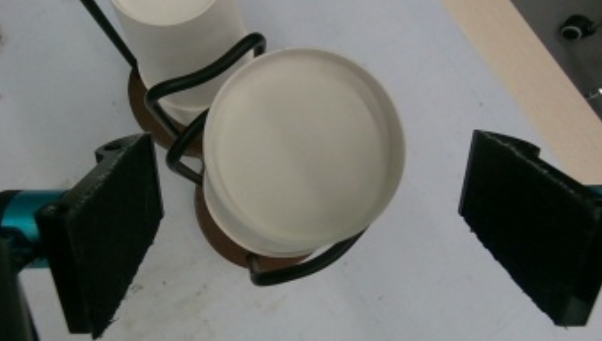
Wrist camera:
From the lens, the surface at [583, 288] is about 7.4 cm away.
From the lens, the surface at [467, 318] is about 30.8 cm away.
In the real scene, the surface at [467, 318] and the surface at [583, 288] are separated by 26.4 cm, point to point.
